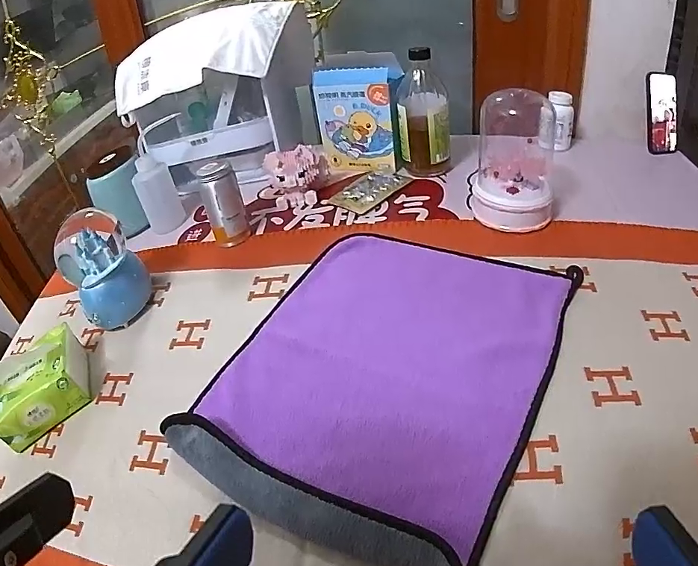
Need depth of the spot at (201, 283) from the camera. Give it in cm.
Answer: 57.4 cm
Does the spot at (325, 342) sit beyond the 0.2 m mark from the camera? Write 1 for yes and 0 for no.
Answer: 1
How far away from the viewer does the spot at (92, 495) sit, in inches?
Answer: 14.4 in
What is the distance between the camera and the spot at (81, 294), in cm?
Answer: 51.2 cm
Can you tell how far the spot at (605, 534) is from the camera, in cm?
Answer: 25.6 cm
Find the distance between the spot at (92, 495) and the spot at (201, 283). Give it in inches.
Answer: 11.6 in
